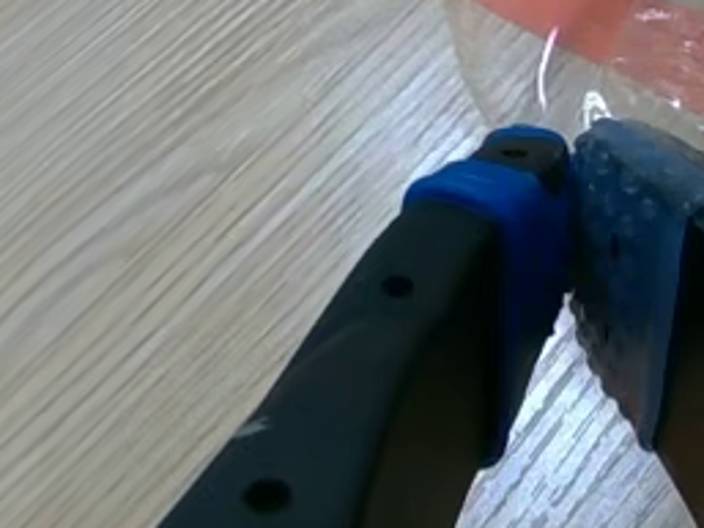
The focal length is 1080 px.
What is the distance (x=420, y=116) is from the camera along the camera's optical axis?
0.652 feet

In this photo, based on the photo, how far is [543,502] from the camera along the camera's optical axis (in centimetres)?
15.2

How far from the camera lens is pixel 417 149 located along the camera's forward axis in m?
0.20

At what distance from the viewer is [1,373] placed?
0.642 ft

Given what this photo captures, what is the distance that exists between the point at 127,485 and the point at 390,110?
0.08 m

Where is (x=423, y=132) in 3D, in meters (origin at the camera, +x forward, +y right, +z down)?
(0.196, 0.013, -0.024)

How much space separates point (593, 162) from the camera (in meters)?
0.12

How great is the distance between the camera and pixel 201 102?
218mm

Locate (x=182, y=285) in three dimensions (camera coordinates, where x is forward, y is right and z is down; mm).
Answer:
(194, -29, 3)

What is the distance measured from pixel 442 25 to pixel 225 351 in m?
0.08

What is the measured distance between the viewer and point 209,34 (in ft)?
0.76

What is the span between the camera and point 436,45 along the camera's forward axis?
0.681 ft

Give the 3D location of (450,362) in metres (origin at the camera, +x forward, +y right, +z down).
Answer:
(0.091, 0.008, 0.008)

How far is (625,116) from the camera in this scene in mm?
181

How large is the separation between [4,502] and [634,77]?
126 mm
